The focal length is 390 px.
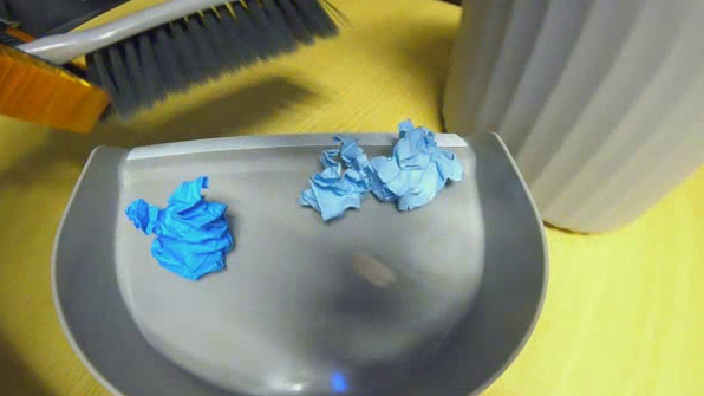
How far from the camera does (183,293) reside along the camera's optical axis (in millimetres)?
146

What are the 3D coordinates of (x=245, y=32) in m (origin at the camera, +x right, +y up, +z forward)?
(-0.050, 0.097, 0.170)

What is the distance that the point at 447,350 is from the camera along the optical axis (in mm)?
136

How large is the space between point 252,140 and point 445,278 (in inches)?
4.54

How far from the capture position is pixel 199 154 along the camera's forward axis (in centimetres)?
17.2

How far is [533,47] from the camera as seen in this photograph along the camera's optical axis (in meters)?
0.16

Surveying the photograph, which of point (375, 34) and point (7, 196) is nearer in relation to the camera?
point (7, 196)

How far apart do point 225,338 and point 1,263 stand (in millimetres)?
199

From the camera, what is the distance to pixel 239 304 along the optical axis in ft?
0.48

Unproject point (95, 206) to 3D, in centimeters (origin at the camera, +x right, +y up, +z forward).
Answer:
(-11.8, 0.0, 14.5)

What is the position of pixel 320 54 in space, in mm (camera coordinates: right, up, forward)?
(-25, 158, 342)

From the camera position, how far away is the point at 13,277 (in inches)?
6.76

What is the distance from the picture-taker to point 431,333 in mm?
144

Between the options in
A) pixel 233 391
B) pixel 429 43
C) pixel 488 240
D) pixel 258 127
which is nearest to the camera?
pixel 233 391

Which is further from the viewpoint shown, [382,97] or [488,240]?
[382,97]

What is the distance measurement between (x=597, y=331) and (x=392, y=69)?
0.949ft

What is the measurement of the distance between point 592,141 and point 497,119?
2.52 inches

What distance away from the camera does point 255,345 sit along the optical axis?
138 millimetres

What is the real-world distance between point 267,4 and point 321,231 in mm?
136

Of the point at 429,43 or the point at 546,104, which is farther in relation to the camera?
the point at 429,43

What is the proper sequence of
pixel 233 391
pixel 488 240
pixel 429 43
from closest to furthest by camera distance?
1. pixel 233 391
2. pixel 488 240
3. pixel 429 43

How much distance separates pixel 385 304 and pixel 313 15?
16.5 cm

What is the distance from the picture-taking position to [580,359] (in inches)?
6.83
